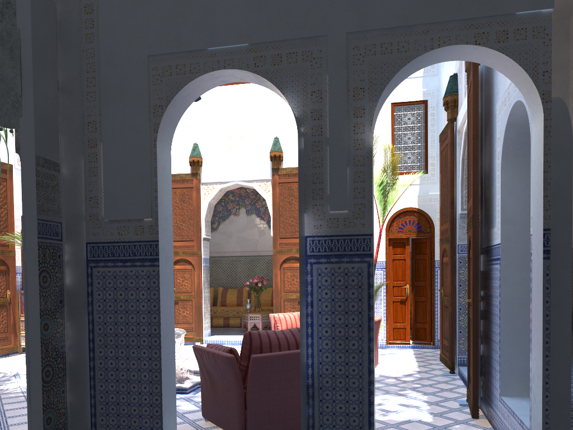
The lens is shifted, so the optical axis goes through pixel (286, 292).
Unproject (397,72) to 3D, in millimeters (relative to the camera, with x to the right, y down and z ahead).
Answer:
(480, -955, 2130)

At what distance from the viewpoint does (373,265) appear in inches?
81.6

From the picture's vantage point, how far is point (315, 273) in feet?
7.33

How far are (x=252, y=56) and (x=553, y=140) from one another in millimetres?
1456

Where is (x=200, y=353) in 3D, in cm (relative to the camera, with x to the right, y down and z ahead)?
(-57, 41, 328)

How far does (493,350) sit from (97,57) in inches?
112

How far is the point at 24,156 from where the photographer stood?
7.23ft

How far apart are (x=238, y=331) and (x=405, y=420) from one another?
507 centimetres

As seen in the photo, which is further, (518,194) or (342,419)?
(518,194)

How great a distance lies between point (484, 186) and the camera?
347cm

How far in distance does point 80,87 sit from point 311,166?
1261mm

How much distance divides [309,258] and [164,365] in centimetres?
83

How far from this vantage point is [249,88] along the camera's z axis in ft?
23.0

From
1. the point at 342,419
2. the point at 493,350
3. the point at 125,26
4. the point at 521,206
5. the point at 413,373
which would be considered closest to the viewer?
the point at 342,419

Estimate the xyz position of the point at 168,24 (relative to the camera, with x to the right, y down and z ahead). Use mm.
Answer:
(-563, -1273, 2333)

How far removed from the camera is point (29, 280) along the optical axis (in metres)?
2.22

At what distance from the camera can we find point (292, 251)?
271 inches

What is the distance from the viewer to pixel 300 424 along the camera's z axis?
314 centimetres

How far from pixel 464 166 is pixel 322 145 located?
117 inches

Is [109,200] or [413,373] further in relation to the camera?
[413,373]

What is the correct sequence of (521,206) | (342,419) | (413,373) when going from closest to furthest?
(342,419), (521,206), (413,373)

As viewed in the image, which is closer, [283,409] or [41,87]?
[41,87]

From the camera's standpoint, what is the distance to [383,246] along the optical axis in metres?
6.69
